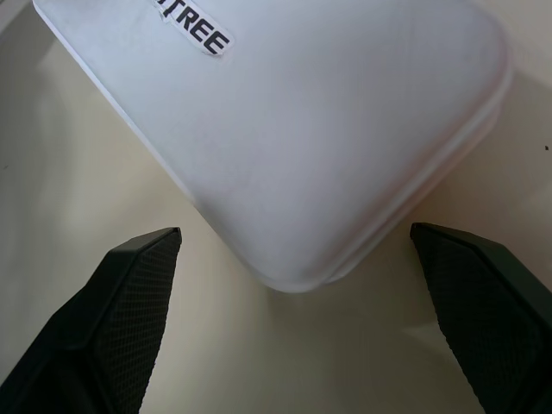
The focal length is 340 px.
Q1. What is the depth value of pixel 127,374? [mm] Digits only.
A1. 66

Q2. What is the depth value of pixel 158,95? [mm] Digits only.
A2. 115

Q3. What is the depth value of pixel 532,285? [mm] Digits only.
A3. 63

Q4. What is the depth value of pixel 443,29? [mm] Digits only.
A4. 81

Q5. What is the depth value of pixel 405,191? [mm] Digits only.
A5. 81

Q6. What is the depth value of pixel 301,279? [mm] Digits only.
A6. 87

